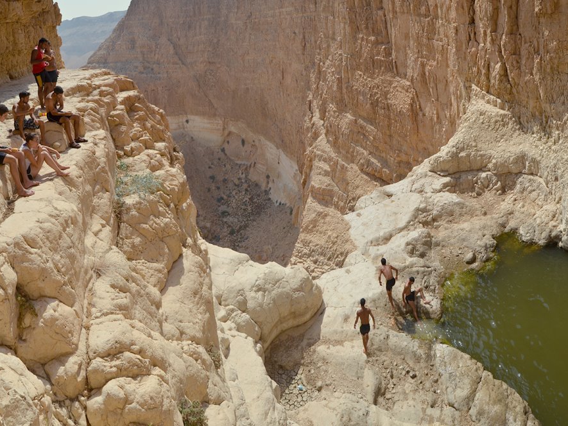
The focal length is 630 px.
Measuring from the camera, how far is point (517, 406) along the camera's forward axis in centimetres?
1095

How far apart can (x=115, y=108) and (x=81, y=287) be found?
5.61m

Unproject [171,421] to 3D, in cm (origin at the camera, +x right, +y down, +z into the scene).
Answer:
(-130, 242, 728)

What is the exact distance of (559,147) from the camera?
15.8 m

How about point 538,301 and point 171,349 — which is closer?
point 171,349

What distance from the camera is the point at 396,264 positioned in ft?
48.9

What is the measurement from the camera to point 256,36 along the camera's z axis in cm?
3932

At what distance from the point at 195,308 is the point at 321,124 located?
20992mm

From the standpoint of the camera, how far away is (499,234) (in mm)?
15558

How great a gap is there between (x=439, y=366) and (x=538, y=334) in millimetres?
2240

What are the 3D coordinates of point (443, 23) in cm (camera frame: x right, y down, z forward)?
(505, -600, 2007)

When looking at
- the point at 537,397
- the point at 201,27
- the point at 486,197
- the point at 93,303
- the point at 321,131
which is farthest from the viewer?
the point at 201,27

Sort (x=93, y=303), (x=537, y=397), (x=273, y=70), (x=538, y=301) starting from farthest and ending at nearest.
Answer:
(x=273, y=70) → (x=538, y=301) → (x=537, y=397) → (x=93, y=303)

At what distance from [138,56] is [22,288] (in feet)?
145

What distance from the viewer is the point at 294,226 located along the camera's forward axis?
30831 millimetres

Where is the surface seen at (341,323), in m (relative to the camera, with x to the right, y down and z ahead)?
(1.21, 2.34, 13.45)

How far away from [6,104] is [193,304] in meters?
5.72

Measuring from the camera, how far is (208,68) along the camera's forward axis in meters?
44.4

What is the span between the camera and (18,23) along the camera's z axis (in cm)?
1572

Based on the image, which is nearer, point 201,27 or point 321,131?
point 321,131

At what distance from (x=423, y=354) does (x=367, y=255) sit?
3.93m

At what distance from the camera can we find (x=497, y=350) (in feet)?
40.7

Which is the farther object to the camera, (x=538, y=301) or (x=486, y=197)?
(x=486, y=197)
